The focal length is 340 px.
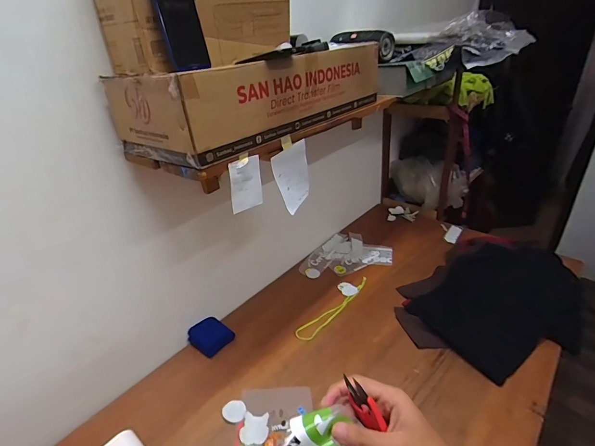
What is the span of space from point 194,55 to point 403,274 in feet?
3.46

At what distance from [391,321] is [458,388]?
27.6 cm

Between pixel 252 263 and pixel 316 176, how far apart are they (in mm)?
518

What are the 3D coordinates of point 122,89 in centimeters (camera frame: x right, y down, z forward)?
(-33.1, -25.3, 64.5)

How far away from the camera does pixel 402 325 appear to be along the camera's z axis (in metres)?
1.10

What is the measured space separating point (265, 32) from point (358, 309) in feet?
2.94

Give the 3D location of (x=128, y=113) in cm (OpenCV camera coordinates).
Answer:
(-33.3, -21.7, 67.3)

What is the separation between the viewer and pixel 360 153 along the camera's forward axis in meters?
1.60

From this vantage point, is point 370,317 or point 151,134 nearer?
point 151,134

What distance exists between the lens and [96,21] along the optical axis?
687 mm

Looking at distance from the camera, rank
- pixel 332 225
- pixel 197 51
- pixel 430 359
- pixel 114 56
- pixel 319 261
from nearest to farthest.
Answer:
pixel 197 51 < pixel 114 56 < pixel 430 359 < pixel 319 261 < pixel 332 225

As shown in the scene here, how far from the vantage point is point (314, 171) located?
1513 millimetres

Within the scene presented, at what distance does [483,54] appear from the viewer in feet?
3.31

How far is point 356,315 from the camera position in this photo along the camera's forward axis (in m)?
1.17

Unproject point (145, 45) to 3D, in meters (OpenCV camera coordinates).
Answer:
(-0.265, -0.309, 0.594)

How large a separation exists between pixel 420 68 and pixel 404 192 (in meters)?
0.84

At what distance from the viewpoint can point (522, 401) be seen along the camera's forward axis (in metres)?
0.88

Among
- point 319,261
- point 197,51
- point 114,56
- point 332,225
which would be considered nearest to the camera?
point 197,51

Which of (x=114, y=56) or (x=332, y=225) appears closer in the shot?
(x=114, y=56)

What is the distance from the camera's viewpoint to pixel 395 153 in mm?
1784

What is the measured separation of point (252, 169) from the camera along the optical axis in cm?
69.7

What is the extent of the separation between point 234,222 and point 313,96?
522 mm

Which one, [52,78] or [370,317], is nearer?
[52,78]
